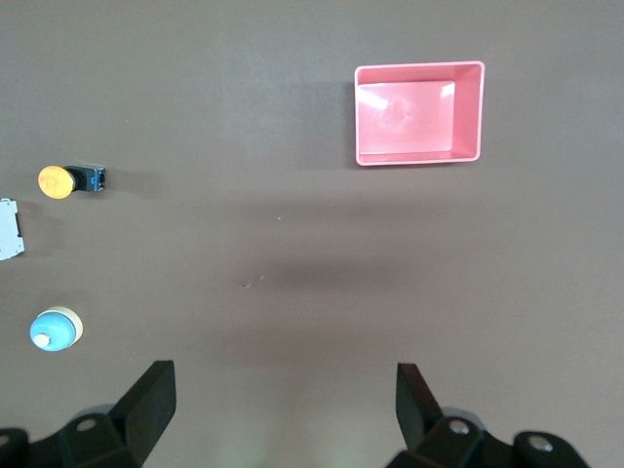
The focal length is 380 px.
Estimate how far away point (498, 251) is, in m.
0.54
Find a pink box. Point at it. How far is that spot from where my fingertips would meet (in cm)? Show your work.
Where the fingertips would meet: pixel (289, 372), depth: about 16.4 cm
Pink box: pixel (420, 113), depth: about 49.2 cm
Ahead = object depth - fingertip depth = 49.2 - 16.4 = 32.8 cm
Right of the fingertips: about 15.0 cm
Down from the fingertips: about -21.9 cm
Distance = sqrt(ahead^2 + right^2 + down^2) = sqrt(32.8^2 + 15.0^2 + (-21.9)^2) = 42.2 cm
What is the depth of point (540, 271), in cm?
54.6
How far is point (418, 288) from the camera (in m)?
0.55
